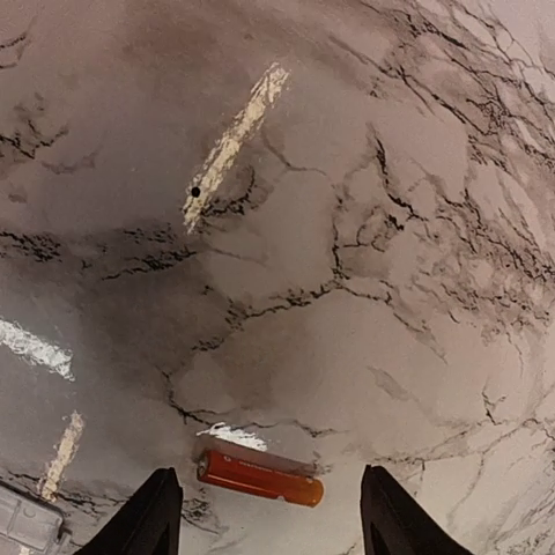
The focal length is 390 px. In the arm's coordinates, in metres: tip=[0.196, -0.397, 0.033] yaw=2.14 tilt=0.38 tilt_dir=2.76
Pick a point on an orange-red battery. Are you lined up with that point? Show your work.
Orange-red battery: pixel (224, 471)
Going straight down, the gripper lands at: (246, 441)
Error right in the image ≈ -0.009 m
Error up in the image ≈ -0.005 m
Image right, in the arm's axes = (cos(yaw), sin(yaw)) = (cos(2.14), sin(2.14)) = (-0.539, 0.842)
Image up, in the arm's axes = (-sin(yaw), cos(yaw)) = (-0.842, -0.539)
Move = error right × image right + error up × image up = -0.009 × (-0.539, 0.842) + (-0.005) × (-0.842, -0.539) = (0.009, -0.005) m
New position = tip + move = (0.196, -0.397) + (0.009, -0.005) = (0.205, -0.402) m
Distance to move = √(0.009² + (-0.005)²) = 0.010 m
Lined up (within 0.02 m)? 0.010 < 0.02, so yes
